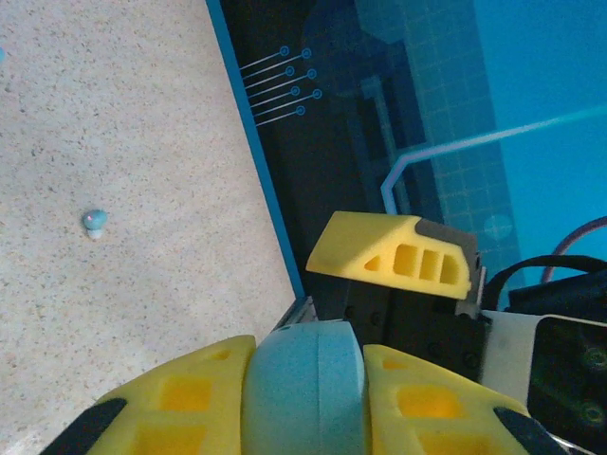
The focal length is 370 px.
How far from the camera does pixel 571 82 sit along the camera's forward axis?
21.65 inches

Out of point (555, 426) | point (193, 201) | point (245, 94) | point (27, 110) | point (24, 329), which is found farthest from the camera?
point (245, 94)

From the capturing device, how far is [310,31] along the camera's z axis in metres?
0.65

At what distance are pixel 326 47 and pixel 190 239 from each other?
420mm

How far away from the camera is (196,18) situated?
0.58m

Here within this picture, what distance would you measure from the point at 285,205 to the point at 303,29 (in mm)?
322

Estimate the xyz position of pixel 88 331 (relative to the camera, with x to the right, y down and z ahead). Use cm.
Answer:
(-18.7, 9.1, 31.9)

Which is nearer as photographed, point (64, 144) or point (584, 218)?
point (64, 144)

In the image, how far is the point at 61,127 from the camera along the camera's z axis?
33.4 centimetres

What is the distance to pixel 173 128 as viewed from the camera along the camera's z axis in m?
0.48

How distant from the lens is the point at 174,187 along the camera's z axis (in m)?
0.46

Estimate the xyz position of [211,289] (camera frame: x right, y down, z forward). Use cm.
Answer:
(-12.1, 8.2, 48.4)

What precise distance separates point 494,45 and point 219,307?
57.1 centimetres

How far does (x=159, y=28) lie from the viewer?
19.44 inches

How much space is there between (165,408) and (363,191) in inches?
25.33

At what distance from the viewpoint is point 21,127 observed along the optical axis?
302mm

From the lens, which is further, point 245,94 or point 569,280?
point 245,94
